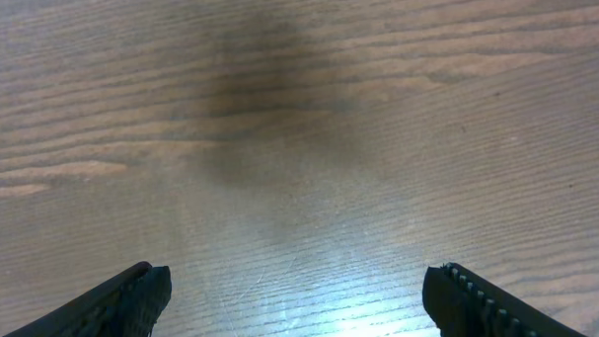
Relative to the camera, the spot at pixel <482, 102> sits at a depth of 24.7 centimeters.
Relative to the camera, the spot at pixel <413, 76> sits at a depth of 24.8 centimeters.
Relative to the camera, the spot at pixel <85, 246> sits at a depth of 23.8 centimeters.
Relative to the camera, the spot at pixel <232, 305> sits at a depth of 23.4 centimeters.
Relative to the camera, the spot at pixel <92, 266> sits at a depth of 23.6 centimeters.
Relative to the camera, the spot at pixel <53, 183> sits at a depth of 24.2 centimeters.
